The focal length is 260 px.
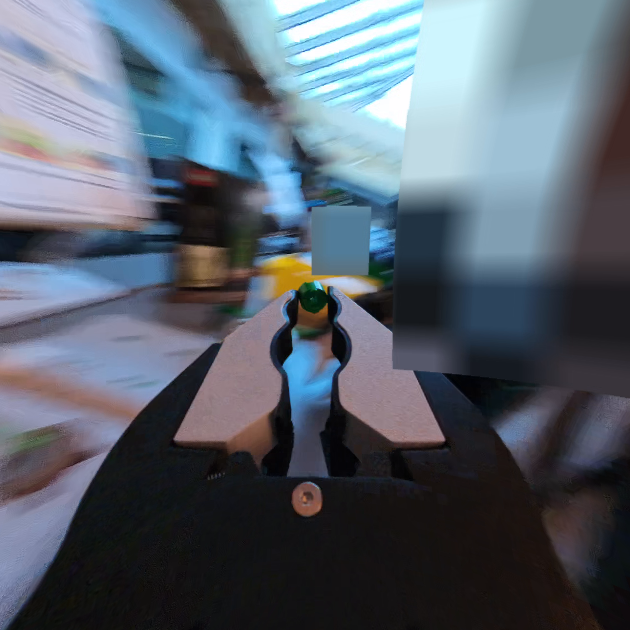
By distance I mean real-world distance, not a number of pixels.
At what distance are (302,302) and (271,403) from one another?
76mm

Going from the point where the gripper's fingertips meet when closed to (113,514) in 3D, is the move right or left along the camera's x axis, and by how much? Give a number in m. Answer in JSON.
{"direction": "left", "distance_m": 0.039}

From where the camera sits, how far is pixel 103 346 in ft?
1.141

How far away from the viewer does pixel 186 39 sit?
13.789ft

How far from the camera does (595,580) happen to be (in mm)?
192

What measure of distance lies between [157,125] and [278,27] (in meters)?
2.546

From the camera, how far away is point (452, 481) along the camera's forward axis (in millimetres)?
56

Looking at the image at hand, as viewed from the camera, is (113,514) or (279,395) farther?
(279,395)

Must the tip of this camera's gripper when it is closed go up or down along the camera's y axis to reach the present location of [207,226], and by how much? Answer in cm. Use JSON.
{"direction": "up", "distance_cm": 15.6}

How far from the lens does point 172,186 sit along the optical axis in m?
3.008

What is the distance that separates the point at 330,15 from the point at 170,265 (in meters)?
6.055

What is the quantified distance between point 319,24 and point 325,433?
646.5 cm

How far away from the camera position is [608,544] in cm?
19.4

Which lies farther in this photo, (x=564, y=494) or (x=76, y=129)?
(x=76, y=129)

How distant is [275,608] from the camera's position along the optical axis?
0.126 feet

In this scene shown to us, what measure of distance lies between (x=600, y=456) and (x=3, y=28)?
746 millimetres

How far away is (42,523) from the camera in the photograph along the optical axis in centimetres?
17.8

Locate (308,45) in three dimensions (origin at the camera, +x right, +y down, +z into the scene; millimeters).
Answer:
(-115, -4863, 4763)

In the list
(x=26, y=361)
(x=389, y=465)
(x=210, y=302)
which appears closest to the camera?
(x=389, y=465)

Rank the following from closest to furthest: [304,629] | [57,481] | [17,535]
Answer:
1. [304,629]
2. [17,535]
3. [57,481]

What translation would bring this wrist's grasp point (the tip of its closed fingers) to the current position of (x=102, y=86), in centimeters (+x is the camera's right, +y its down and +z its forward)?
(-32.2, -33.2, 24.8)

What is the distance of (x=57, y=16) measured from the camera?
34.6 cm

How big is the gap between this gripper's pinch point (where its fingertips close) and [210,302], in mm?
481

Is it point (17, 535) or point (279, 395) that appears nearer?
point (279, 395)

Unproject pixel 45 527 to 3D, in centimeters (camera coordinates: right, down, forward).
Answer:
(-18.0, 14.2, 17.7)

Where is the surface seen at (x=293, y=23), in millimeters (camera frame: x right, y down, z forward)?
(-353, -4864, 4410)

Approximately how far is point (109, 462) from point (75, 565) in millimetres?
18
